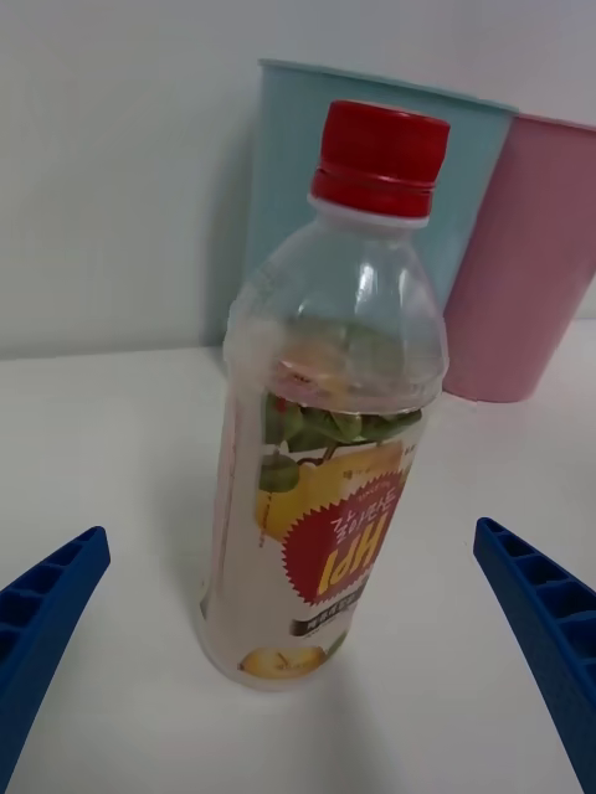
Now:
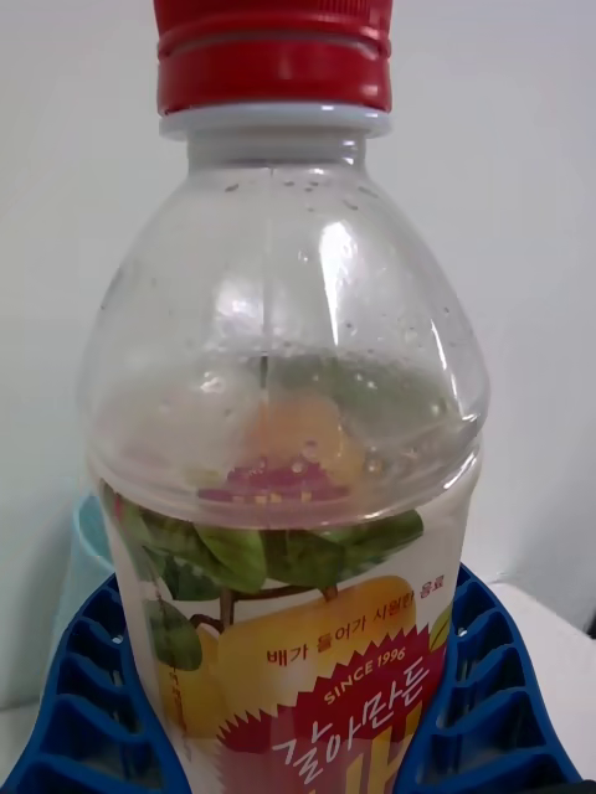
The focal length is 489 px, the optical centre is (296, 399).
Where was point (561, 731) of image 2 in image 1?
out of view
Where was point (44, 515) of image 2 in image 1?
[218, 123]
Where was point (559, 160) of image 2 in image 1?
out of view
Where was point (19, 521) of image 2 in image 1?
[196, 127]
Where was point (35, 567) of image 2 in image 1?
[215, 189]
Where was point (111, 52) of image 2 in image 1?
out of view
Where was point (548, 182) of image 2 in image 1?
out of view
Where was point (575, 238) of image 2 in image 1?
out of view
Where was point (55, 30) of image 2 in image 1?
out of view
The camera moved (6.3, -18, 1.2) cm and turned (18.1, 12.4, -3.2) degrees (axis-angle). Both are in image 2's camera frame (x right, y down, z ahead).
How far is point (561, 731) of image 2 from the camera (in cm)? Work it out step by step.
Match in image 1: out of view, so can't triangulate
Depth ≈ 57.6 cm
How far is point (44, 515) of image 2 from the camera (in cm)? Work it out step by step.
Match in image 1: (218, 123)
Lens distortion: small
Corrected for the turn = (218, 123) rotated by (-18.1, -12.4, 3.2) degrees = (130, 286)
Parallax in y = 286 - 515 = -229 px
Pixels from centre = 286 - 399 = -113 px
Depth = (focal length * move down - pixels from centre * move ahead) / parallax = (489 * (-18) - (-113) * 1.2) / (-229) = (-8802 - (-135.6)) / (-229) = -8666.4 / (-229) = 37.8 cm
